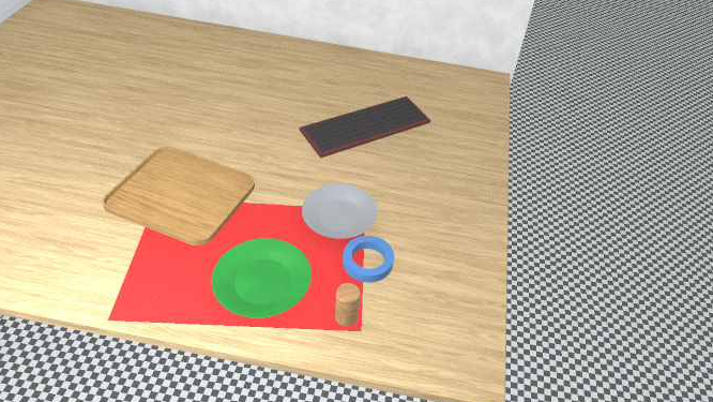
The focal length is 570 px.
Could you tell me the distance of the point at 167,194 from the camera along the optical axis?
4.570 feet

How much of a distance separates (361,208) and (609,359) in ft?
4.49

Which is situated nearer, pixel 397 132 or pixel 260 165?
pixel 260 165

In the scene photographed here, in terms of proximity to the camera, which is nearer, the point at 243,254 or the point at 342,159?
the point at 243,254

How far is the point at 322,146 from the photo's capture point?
1527mm

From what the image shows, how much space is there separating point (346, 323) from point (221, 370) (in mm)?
1076

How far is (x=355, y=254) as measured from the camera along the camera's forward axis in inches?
51.06

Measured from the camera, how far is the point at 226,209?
1369mm

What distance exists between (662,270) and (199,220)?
2.08 m

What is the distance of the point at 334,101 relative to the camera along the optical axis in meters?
1.70

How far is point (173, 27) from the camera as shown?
1.94 m

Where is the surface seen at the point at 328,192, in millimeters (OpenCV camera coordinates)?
(-70, -22, 1409)

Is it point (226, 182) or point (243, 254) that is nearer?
point (243, 254)

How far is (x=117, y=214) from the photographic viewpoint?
1338mm

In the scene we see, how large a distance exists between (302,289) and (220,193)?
36.2 centimetres

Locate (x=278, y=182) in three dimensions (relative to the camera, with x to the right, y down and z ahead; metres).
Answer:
(-0.195, -0.046, 1.446)

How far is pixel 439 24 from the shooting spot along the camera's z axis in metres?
1.79

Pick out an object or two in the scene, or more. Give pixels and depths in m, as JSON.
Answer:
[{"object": "plate", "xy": [339, 210], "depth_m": 1.383}, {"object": "keyboard", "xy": [363, 125], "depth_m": 1.597}, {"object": "tray", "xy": [180, 195], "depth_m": 1.393}]
